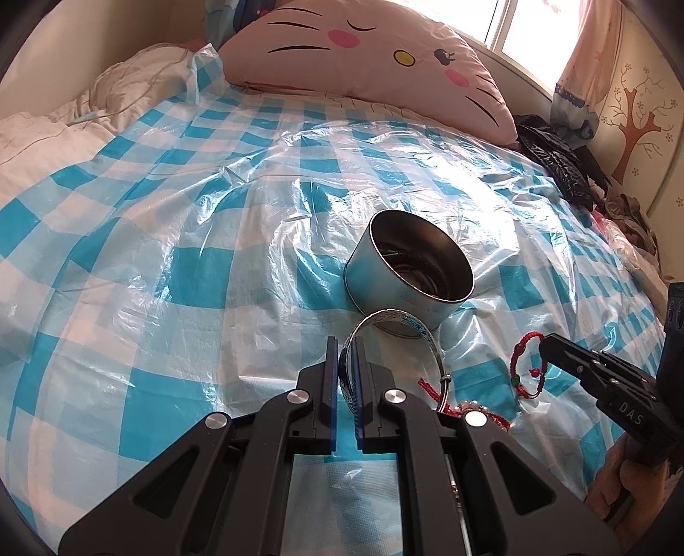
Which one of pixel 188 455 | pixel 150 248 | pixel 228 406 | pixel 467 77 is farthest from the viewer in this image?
pixel 467 77

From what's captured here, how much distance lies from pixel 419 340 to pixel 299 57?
79.0 cm

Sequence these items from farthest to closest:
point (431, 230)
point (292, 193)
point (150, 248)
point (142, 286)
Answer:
point (292, 193) > point (431, 230) > point (150, 248) > point (142, 286)

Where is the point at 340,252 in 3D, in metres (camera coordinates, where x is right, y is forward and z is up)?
(0.001, 0.230, 0.023)

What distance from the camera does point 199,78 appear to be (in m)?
0.404

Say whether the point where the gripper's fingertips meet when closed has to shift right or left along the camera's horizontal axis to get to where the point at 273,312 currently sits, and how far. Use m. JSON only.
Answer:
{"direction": "left", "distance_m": 0.044}

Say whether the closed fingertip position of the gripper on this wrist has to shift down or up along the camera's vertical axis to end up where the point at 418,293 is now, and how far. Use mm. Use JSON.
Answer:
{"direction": "up", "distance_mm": 25}

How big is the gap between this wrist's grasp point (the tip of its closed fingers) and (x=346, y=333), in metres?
0.049

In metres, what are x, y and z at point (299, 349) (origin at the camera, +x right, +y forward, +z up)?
(-0.025, 0.160, -0.044)

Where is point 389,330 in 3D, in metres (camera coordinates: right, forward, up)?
(0.037, 0.191, -0.039)

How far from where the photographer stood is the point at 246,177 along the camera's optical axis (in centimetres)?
27.9

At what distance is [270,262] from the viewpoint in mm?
196

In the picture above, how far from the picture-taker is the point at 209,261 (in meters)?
0.190

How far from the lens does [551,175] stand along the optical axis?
67.9 centimetres

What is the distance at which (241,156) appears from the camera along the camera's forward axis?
324 millimetres

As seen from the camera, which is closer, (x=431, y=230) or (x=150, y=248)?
(x=150, y=248)

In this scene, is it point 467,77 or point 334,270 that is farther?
point 467,77

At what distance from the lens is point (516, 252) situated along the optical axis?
0.281 meters

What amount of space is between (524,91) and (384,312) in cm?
144.3

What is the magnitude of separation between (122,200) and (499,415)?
14.88 inches

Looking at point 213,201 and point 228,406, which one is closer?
point 228,406

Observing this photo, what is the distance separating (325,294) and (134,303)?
0.139 metres

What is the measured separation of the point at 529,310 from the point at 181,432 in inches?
12.87

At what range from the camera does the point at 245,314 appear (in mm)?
167

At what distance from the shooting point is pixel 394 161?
17.19 inches

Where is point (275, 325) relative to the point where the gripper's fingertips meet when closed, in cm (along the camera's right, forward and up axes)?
(-4.1, 3.4, 0.5)

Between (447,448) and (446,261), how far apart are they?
19.0 centimetres
